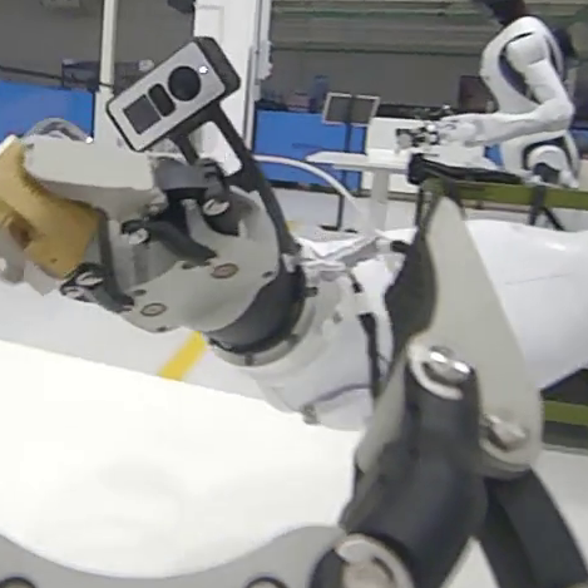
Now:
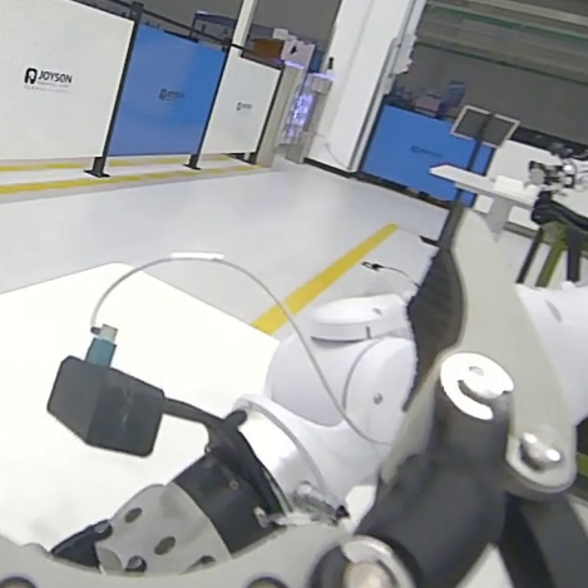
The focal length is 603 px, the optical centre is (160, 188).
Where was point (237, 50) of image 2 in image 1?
[106, 89]
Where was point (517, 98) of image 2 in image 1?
[374, 79]
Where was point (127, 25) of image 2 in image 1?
out of view
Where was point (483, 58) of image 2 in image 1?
[336, 49]
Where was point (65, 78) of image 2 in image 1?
out of view
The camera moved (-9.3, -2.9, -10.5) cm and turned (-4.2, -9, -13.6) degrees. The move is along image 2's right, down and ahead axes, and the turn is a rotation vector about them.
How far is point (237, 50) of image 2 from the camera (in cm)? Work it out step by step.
Same point in image 1: (106, 89)
Lens distortion: small
Without the rotation = (106, 89) rotated by (4.2, 9, 13.6) degrees = (231, 44)
Parallax in x = 231 - 237 = -6 px, too small to triangulate
Estimated depth ~ 534.4 cm
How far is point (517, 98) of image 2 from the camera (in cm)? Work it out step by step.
Same point in image 1: (374, 79)
Lens distortion: too large to triangulate
Estimated depth ~ 790.6 cm
